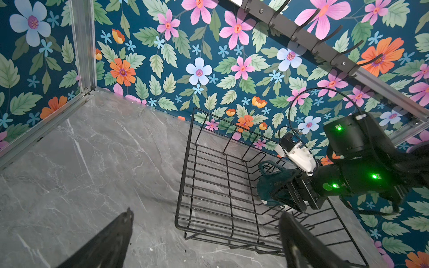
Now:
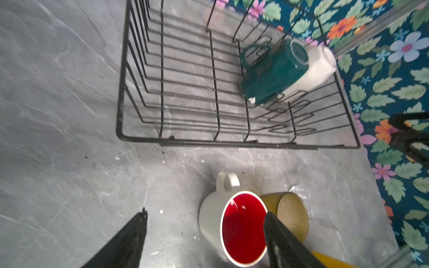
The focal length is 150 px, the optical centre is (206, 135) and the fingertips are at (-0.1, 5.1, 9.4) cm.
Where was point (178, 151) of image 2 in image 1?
[197, 251]
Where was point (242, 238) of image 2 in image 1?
out of view
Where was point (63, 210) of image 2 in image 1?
out of view
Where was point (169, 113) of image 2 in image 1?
[196, 213]
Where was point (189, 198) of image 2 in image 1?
out of view
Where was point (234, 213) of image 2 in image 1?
out of view
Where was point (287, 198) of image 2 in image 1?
out of view
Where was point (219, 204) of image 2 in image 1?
out of view
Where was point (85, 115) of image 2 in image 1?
[139, 208]
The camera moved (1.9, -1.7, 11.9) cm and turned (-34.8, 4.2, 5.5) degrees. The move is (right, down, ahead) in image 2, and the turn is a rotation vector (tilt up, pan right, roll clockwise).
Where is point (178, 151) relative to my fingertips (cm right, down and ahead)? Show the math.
Same point in image 1: (197, 251)
Lens distortion: small
With the camera's turn undone = (197, 251) rotated by (34.8, -4.2, -5.5) degrees = (194, 144)
Shift in x = 194 - 178 = 16 px
Pixels from centre = 194 - 206 = -12 px
Depth = (focal length · move right - pixels from centre · move ahead) / shift = (150 · 1.9 - (-12) · 11.9) / 16 = (285 - (-142.8)) / 16 = 427.8 / 16 = 26.7 cm
Right of the camera ≈ -5.0 cm
Down from the camera ≈ 2.6 cm
Offset = (right, down, depth) - fingertips = (-5.0, 2.6, 26.7) - (-0.1, 5.1, 9.4) = (-4.9, -2.5, 17.3) cm
If I closed now, would that point be between the fingertips? no
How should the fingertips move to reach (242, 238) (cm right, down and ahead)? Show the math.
Same point in image 1: out of view, so can't triangulate
Depth ≈ 24.6 cm
Right of the camera ≈ 6.1 cm
Down from the camera ≈ 15.8 cm
Offset = (right, down, depth) - fingertips = (6.1, 15.8, 24.6) - (-0.1, 5.1, 9.4) = (6.2, 10.7, 15.2) cm
If I closed now, would that point be between the fingertips? no
